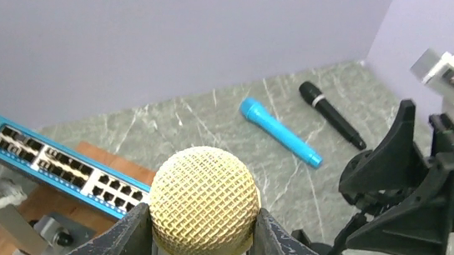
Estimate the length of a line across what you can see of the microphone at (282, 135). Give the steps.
True size ≈ 23.4 cm
Endpoints: (243, 101), (317, 166)
Size in the image = √((317 - 243)² + (166 - 101)²) = 98 px
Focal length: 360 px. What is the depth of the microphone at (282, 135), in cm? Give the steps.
Depth = focal length · true size / size in the image = 360 · 23.4 / 98 = 86.0 cm
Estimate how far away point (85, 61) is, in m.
0.739
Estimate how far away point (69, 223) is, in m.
0.648
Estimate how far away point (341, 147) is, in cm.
85.5
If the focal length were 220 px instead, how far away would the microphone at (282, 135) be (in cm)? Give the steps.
Depth = focal length · true size / size in the image = 220 · 23.4 / 98 = 52.5 cm
